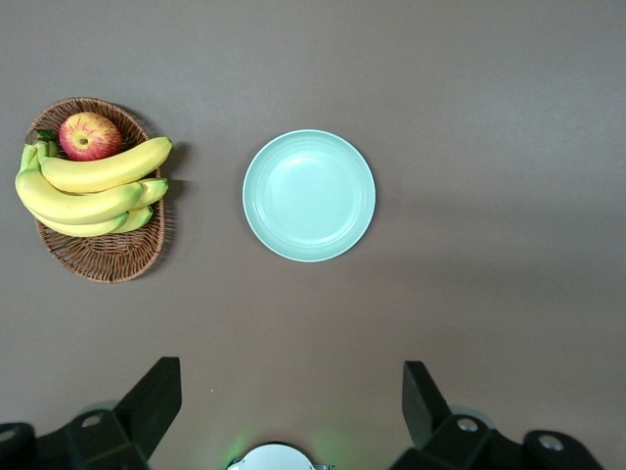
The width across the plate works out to 20 centimetres.
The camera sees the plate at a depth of 59 centimetres.
